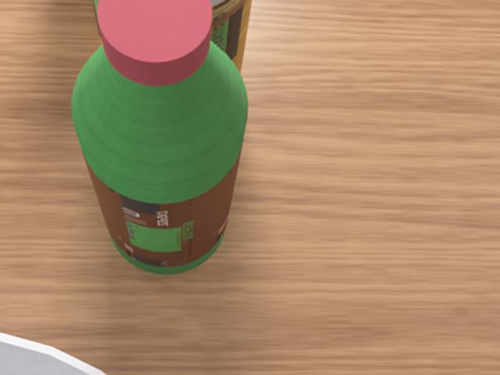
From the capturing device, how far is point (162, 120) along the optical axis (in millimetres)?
214

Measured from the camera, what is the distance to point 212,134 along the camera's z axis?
227 millimetres

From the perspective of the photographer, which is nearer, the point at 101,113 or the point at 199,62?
the point at 199,62

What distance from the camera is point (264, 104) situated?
0.383 metres

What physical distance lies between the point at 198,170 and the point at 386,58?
0.200 meters

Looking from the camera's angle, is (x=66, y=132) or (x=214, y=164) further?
(x=66, y=132)

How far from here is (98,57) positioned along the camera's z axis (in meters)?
0.221

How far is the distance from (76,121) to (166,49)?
59mm

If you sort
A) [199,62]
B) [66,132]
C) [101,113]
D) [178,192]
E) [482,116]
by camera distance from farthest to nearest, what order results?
[482,116] > [66,132] > [178,192] > [101,113] > [199,62]

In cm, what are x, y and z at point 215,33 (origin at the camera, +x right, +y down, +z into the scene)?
(-1.3, -5.9, 28.2)

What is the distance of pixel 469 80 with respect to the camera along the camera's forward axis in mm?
398

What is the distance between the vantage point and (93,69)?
222mm

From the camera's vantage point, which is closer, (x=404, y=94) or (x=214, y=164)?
(x=214, y=164)

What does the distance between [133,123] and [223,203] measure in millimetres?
78

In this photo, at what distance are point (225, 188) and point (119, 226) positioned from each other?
2.02 inches

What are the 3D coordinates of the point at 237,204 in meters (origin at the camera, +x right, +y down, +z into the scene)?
(-0.006, 0.008, 0.363)

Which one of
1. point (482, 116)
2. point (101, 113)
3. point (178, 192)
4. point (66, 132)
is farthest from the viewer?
point (482, 116)

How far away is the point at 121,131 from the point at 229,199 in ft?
0.280

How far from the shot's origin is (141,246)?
30.5 centimetres

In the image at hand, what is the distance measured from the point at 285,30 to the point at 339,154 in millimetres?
77

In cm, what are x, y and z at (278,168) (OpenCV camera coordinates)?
(1.4, -1.0, 37.1)

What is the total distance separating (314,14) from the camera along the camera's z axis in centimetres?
40.4

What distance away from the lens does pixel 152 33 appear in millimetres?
190
